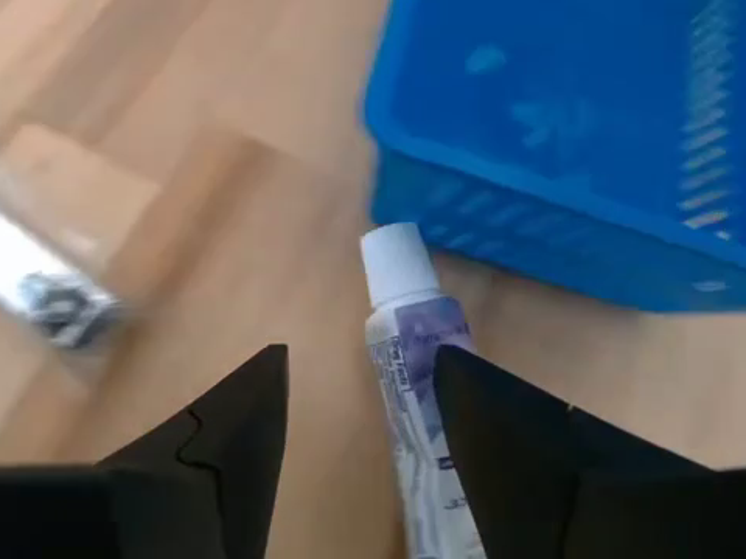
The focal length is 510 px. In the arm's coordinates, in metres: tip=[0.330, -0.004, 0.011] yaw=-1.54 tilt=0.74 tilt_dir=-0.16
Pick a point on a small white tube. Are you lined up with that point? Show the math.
Small white tube: pixel (417, 323)
Where the gripper would land if it went straight down: (349, 385)
Offset right in the image ≈ 0.010 m
Offset up in the image ≈ 0.010 m
Image right, in the arm's axes = (cos(yaw), sin(yaw)) = (cos(-1.54), sin(-1.54)) = (0.031, -1.000)
Image up, in the arm's axes = (-sin(yaw), cos(yaw)) = (1.000, 0.031)
Move = offset right × image right + offset up × image up = 0.010 × (0.031, -1.000) + 0.010 × (1.000, 0.031) = (0.010, -0.010) m
Target = tip + move = (0.330, -0.004) + (0.010, -0.010) = (0.340, -0.014) m
Length of the move = √(0.010² + (-0.010)²) = 0.014 m
Lined up (within 0.02 m)? 0.014 < 0.02, so yes
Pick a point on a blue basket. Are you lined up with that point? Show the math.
Blue basket: pixel (589, 124)
Where the gripper would land if it went straight down: (349, 385)
Offset right in the image ≈ 0.078 m
Offset up in the image ≈ 0.082 m
Image right, in the arm's axes = (cos(yaw), sin(yaw)) = (cos(-1.54), sin(-1.54)) = (0.031, -1.000)
Image up, in the arm's axes = (-sin(yaw), cos(yaw)) = (1.000, 0.031)
Move = offset right × image right + offset up × image up = 0.078 × (0.031, -1.000) + 0.082 × (1.000, 0.031) = (0.084, -0.075) m
Target = tip + move = (0.330, -0.004) + (0.084, -0.075) = (0.414, -0.079) m
Length of the move = √(0.084² + (-0.075)²) = 0.113 m
Lined up (within 0.02 m)? 0.113 ≥ 0.02, so no
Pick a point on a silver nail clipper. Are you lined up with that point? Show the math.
Silver nail clipper: pixel (27, 277)
Where the gripper would land if it went straight down: (349, 385)
Offset right in the image ≈ -0.079 m
Offset up in the image ≈ 0.022 m
Image right, in the arm's axes = (cos(yaw), sin(yaw)) = (cos(-1.54), sin(-1.54)) = (0.031, -1.000)
Image up, in the arm's axes = (-sin(yaw), cos(yaw)) = (1.000, 0.031)
Move = offset right × image right + offset up × image up = -0.079 × (0.031, -1.000) + 0.022 × (1.000, 0.031) = (0.020, 0.080) m
Target = tip + move = (0.330, -0.004) + (0.020, 0.080) = (0.350, 0.076) m
Length of the move = √(0.020² + 0.080²) = 0.082 m
Lined up (within 0.02 m)? 0.082 ≥ 0.02, so no
